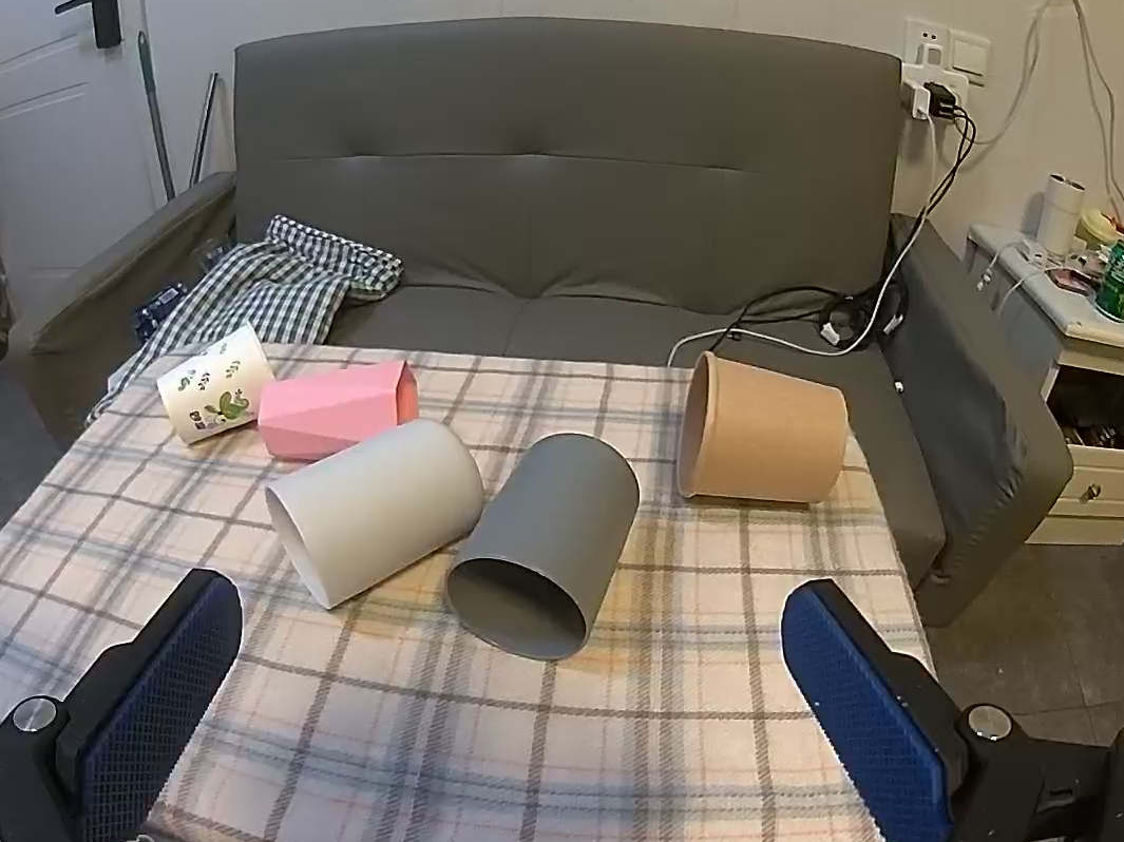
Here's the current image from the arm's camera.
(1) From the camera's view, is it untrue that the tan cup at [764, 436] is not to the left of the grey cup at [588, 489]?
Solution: No
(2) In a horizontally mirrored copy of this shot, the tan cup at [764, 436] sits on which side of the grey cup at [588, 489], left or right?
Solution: Left
